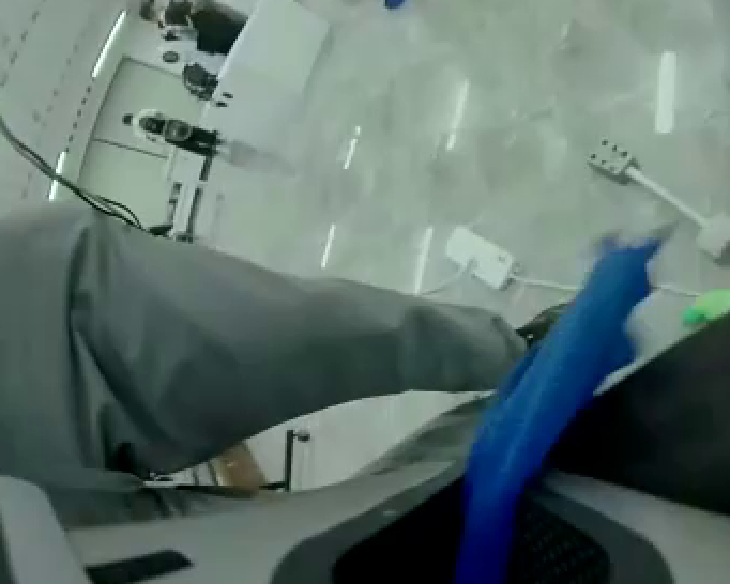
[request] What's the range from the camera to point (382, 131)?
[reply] Approximately 1.303 m
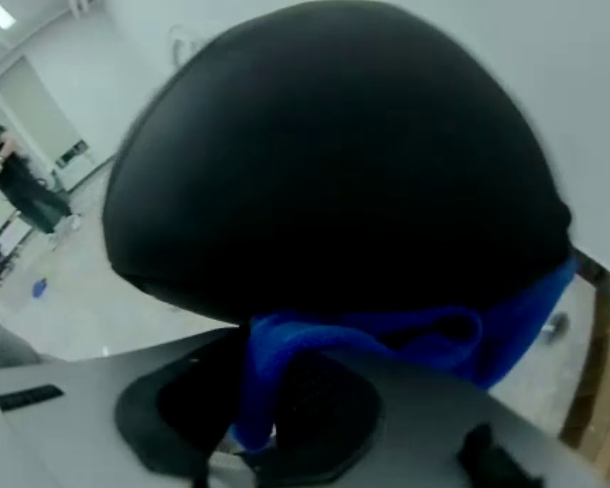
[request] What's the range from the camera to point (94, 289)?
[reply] Approximately 0.874 m
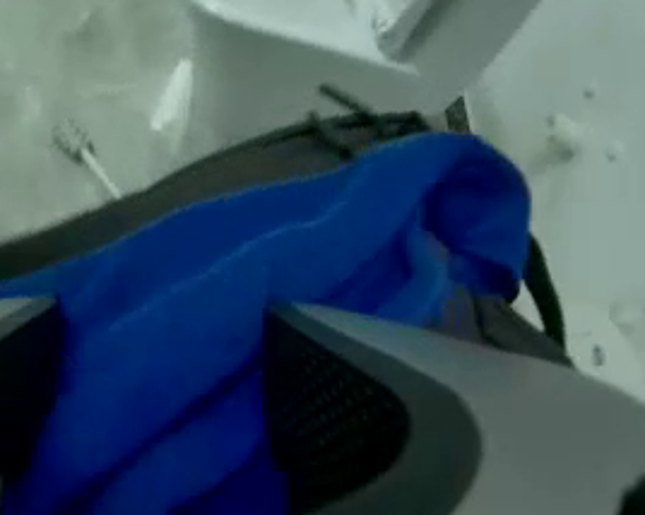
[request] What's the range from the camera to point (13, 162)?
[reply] Approximately 0.610 m
